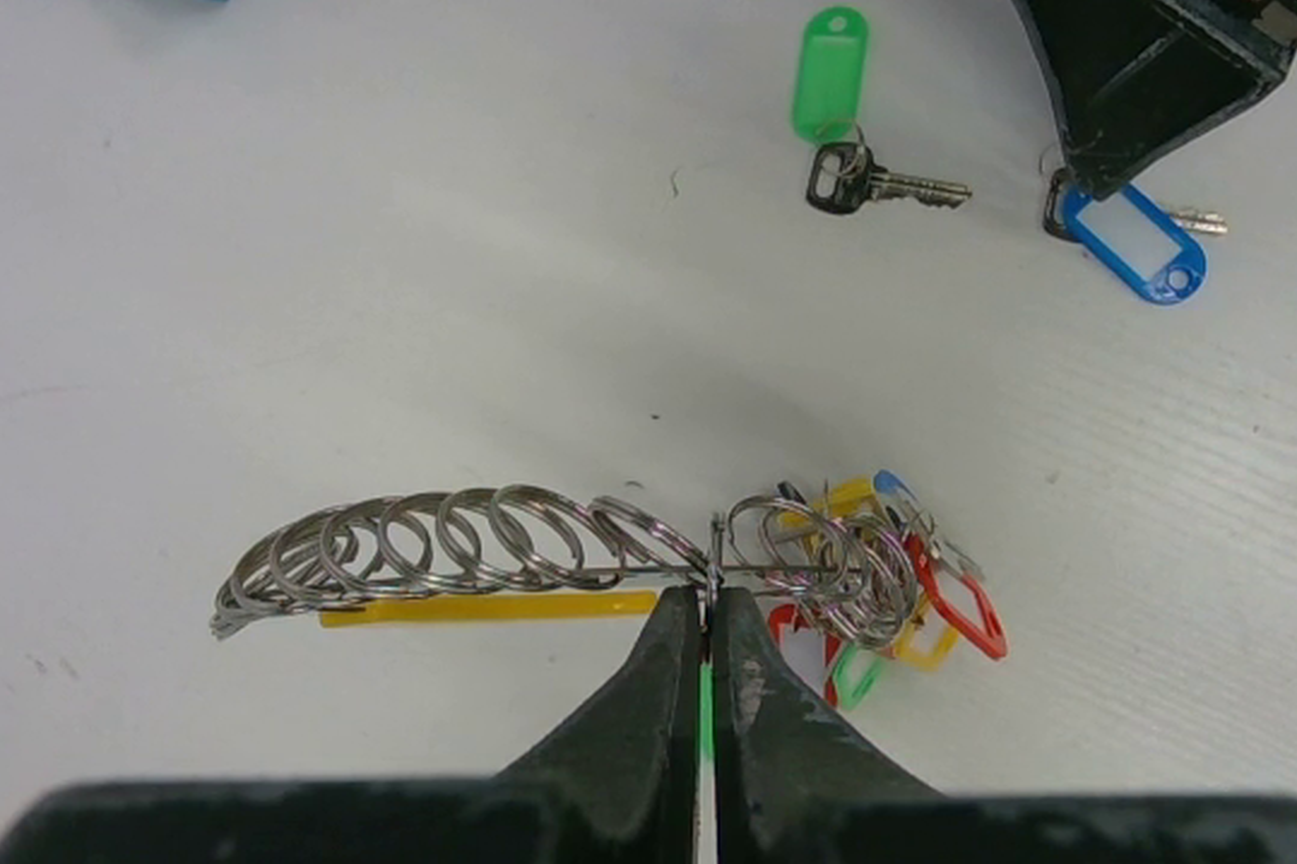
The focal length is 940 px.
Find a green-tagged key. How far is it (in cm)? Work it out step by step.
Position in the image: (833, 61)
Edges: (800, 70), (862, 80)
Apparent span = √((862 − 800)² + (80 − 70)²) = 63 px
Actual span ≈ 2.1 cm
Distance from the camera = focal length × actual span ÷ apparent span = 940 × 2.1 ÷ 63 = 31.3 cm
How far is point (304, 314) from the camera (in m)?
0.351
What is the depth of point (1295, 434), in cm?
26.7
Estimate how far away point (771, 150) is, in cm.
31.4
